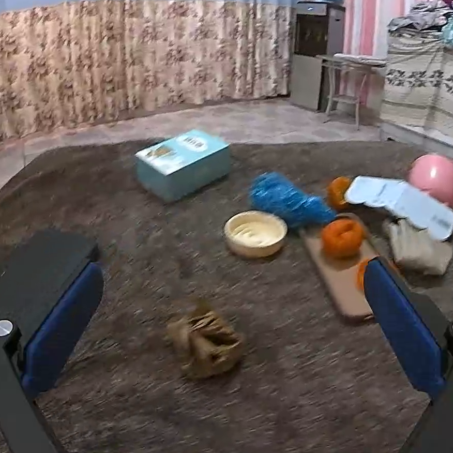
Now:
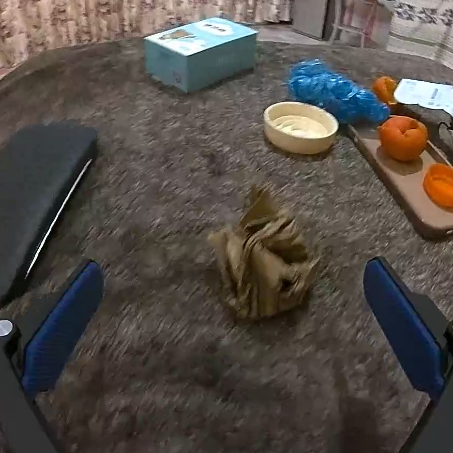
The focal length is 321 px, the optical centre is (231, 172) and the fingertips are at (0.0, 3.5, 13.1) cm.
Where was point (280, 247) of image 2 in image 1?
[209, 334]
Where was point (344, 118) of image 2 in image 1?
[295, 222]
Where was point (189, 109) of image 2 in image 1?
[170, 218]
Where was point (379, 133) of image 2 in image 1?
[322, 235]
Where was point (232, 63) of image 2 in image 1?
[208, 174]
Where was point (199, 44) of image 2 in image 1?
[178, 162]
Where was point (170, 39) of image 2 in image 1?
[155, 157]
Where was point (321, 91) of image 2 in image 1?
[275, 202]
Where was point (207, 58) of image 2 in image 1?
[185, 173]
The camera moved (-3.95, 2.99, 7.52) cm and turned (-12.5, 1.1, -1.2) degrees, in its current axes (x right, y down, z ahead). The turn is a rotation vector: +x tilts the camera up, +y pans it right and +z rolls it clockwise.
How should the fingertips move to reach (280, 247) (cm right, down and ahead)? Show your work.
Same point in image 1: (209, 334)
Lens distortion: significant, but it mostly cancels in the depth
Corrected for the turn = (209, 334) rotated by (12.5, -1.1, 1.2) degrees = (202, 253)
Parallax in x = 202 − 280 = -78 px
Pixels from centre = 202 − 231 = -29 px
Depth = (focal length × move right − pixels from centre × move ahead) / parallax = (321 × (-3.95) − (-29) × 7.52) / (-78) = (-1267.95 − (-218.08)) / (-78) = -1049.87 / (-78) = 13.5 cm
Right of the camera = (x − centre x) × depth / focal length = (280 − 231) × 13.5 / 321 = 2.1 cm
Down from the camera = (y − centre y) × depth / focal length = (247 − 172) × 13.5 / 321 = 3.2 cm
From the fingertips = (right, down, depth) − fingertips = (2.1, 3.2, 13.5) − (0.0, 3.5, 13.1) = (2.1, -0.3, 0.4) cm
Between the fingers? maybe
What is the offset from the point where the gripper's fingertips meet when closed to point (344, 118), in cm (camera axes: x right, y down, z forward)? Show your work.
Same point in image 1: (295, 222)
Lens distortion: too large to triangulate
Depth by eye ≈ 27.1 cm
Right of the camera ≈ 10.1 cm
Down from the camera ≈ -4.9 cm
From the fingertips = (right, down, depth) − fingertips = (10.1, -4.9, 27.1) − (0.0, 3.5, 13.1) = (10.1, -8.4, 14.0) cm
Between the fingers? no
